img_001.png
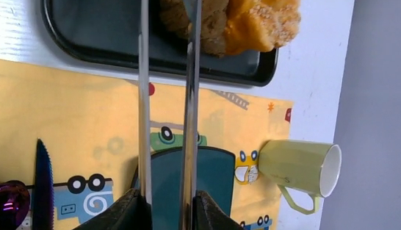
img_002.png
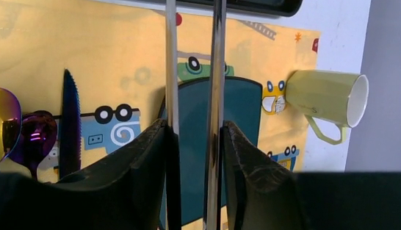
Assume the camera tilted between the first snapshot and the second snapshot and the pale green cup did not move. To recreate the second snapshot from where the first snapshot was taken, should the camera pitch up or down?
down
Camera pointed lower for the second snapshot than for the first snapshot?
yes
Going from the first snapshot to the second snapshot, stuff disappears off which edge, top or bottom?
top
